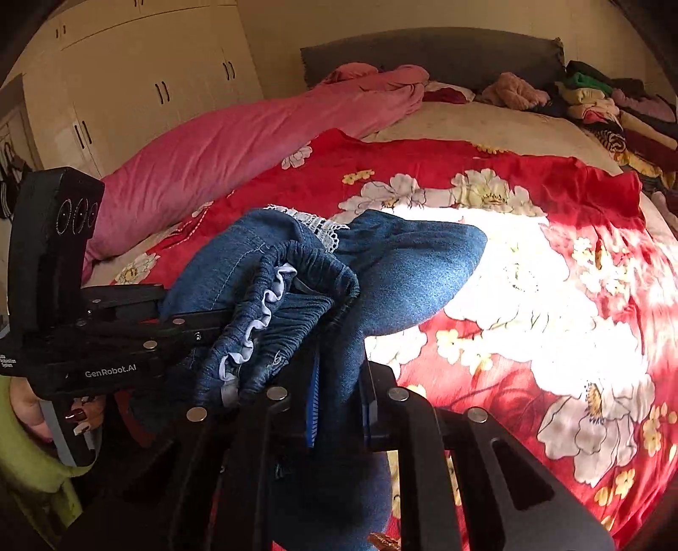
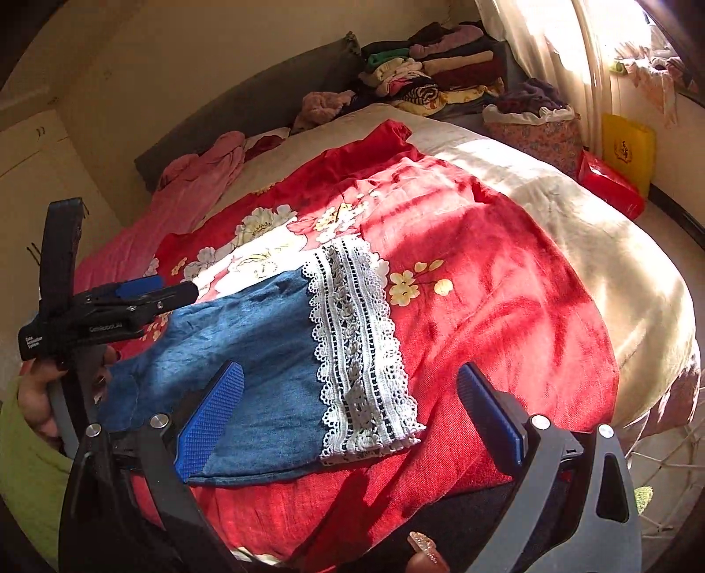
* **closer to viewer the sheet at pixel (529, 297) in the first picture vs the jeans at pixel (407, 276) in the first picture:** the jeans
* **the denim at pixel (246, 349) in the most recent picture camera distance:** 26 centimetres
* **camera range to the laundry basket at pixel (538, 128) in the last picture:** 90 centimetres
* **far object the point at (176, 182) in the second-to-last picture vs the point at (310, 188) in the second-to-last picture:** the point at (176, 182) in the second-to-last picture
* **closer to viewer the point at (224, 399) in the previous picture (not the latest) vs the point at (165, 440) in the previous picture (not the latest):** the point at (165, 440) in the previous picture (not the latest)
